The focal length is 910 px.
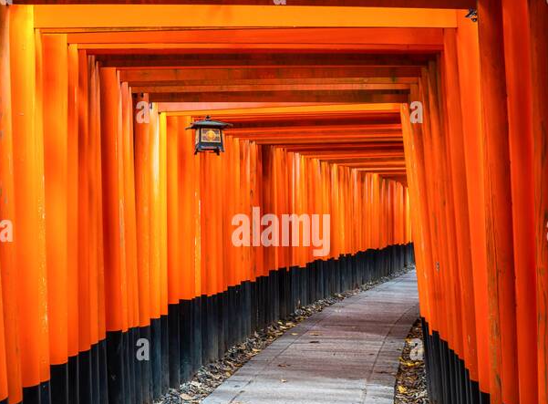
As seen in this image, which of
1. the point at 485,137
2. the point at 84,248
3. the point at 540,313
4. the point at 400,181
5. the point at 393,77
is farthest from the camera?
the point at 400,181

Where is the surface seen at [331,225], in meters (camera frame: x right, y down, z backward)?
(1.83, 0.77, -28.89)

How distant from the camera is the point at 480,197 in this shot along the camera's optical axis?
23.0 feet

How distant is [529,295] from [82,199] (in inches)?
186

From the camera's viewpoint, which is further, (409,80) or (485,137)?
(409,80)

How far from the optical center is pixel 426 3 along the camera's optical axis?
22.8 feet

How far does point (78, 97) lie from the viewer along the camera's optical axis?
8.87m

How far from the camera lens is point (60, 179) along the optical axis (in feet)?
26.1

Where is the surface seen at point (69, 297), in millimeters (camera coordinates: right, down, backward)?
(-1896, 891, -8376)

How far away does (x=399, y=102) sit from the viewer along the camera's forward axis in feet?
40.6

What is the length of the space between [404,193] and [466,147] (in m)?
40.0

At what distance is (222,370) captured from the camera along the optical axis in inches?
590

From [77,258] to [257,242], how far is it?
11.3 m

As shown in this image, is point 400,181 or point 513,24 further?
point 400,181

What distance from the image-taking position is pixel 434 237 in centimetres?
1163

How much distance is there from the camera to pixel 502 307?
6258mm

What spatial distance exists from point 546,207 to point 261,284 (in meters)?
15.3

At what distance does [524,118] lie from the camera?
5.72m

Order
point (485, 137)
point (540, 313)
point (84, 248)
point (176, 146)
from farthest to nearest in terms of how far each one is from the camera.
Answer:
1. point (176, 146)
2. point (84, 248)
3. point (485, 137)
4. point (540, 313)

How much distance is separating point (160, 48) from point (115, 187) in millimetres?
1681

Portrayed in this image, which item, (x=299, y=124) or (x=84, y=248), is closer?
(x=84, y=248)

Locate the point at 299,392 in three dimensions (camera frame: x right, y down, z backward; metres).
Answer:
(0.36, 2.68, -12.54)

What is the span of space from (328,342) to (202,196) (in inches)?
170
